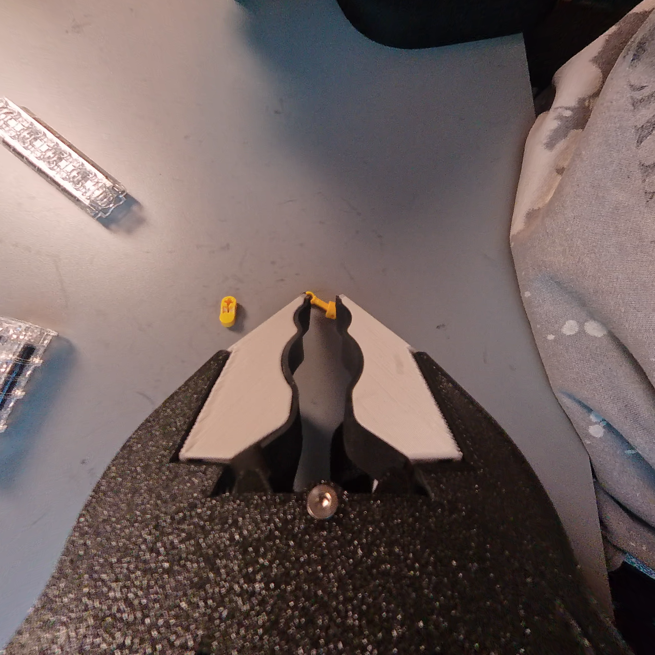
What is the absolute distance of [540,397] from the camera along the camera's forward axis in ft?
0.564

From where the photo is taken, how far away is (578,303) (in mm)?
151

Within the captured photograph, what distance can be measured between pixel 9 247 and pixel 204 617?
204 millimetres

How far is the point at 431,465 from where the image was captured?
0.063 metres

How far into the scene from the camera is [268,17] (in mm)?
192

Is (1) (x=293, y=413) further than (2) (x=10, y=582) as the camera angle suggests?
No

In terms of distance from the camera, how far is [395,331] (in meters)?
0.167

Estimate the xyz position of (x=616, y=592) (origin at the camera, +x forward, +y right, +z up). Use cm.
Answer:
(18.9, 19.9, -18.2)

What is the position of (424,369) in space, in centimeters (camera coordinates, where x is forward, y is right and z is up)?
(8.9, 3.2, -1.4)

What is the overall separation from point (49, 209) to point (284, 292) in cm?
13.6

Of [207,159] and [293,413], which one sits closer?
[293,413]

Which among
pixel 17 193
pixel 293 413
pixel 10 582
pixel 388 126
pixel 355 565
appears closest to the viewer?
pixel 355 565

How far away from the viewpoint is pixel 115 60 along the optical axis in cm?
17.1

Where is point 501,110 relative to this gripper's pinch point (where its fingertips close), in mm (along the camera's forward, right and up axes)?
(53, 130, 148)

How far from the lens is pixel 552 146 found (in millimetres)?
177

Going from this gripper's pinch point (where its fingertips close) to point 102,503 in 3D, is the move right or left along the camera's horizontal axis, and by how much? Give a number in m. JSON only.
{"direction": "left", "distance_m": 0.045}

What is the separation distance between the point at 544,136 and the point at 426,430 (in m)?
0.222

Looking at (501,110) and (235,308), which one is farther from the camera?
(501,110)

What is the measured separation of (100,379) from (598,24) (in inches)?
18.01

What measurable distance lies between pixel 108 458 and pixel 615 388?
263 mm

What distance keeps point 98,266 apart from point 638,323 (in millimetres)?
273

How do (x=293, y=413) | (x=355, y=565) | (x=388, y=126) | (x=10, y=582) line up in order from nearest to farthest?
(x=355, y=565), (x=293, y=413), (x=10, y=582), (x=388, y=126)

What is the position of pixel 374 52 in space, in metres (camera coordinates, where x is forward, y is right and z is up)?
(0.199, 0.034, 0.199)

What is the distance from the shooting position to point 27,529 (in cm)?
12.7

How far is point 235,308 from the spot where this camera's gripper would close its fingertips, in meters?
0.051

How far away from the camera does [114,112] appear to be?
0.545 ft

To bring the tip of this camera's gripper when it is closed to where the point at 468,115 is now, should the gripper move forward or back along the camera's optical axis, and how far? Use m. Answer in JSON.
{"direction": "forward", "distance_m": 0.048}
